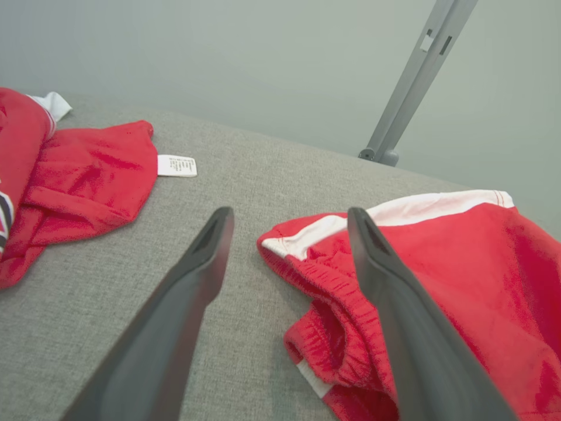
Along the optical axis, what's the offset from the pale wall @ (259, 53) to the point at (265, 113)? No need to be exact.
83 millimeters
Give me the depth of the slanted metal post @ (411, 82). No need to be exact.
560 millimeters
Is the point at (326, 348) more in the foreground than the point at (477, 147)?
yes
Pick the farther one: the point at (333, 368) or the point at (288, 344).
the point at (288, 344)
What's the front-to-back distance from the point at (408, 377) to the point at (557, 108), relative to the camera? No need to be exact.
513 millimeters
Taking depth into account, what's the distance between the pale wall @ (259, 53) and the slanted metal post @ (411, 82)? No need to be exact.
307 millimeters
